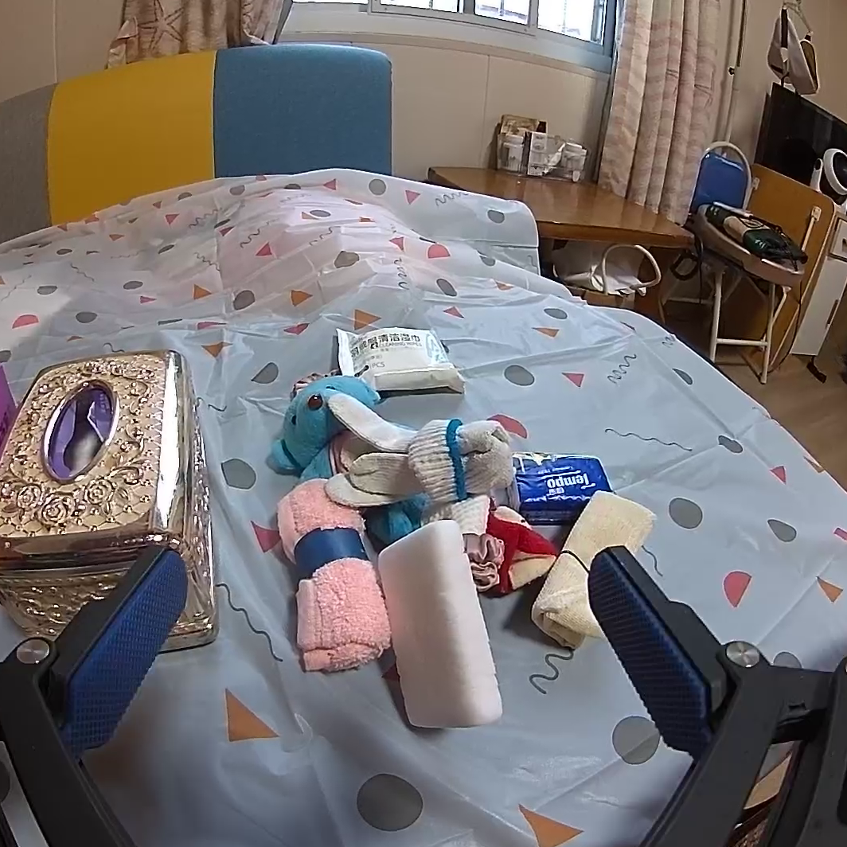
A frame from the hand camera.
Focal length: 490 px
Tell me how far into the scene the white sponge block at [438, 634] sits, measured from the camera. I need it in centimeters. ~20 cm
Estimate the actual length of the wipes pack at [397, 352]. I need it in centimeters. ~10 cm
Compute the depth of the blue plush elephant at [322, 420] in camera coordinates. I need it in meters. ~0.33 m
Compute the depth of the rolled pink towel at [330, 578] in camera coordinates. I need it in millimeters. ~249 mm
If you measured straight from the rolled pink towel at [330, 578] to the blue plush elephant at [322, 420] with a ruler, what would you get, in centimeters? ~12 cm
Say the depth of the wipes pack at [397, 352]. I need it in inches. ~18 in
